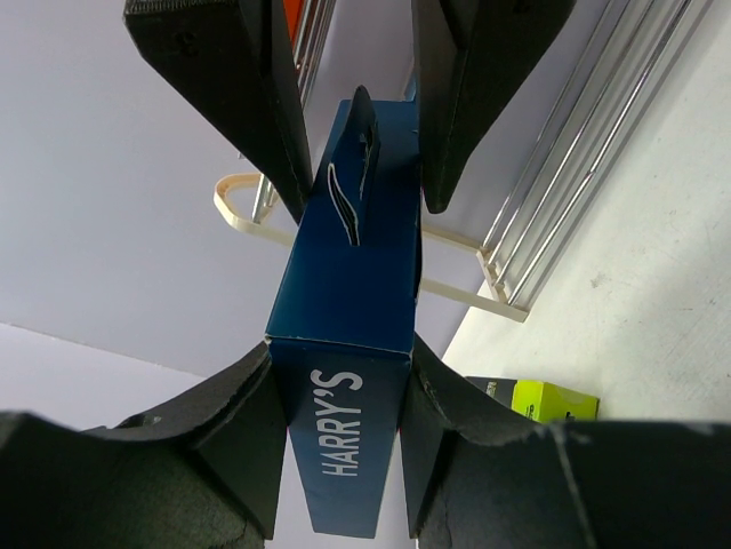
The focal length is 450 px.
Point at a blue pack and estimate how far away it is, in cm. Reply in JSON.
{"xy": [340, 320], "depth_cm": 10.2}
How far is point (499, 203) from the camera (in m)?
0.678
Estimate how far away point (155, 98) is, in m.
0.626
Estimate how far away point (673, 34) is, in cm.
43.7
